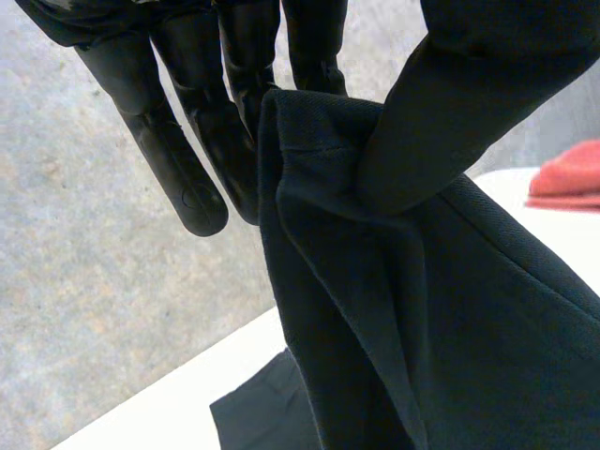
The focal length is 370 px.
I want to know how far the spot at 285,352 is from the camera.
57.6 cm

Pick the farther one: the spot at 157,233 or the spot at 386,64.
the spot at 386,64

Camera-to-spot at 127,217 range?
63.3 cm

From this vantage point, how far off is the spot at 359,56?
80.1 cm

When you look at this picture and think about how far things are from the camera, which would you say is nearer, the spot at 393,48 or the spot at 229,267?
the spot at 229,267

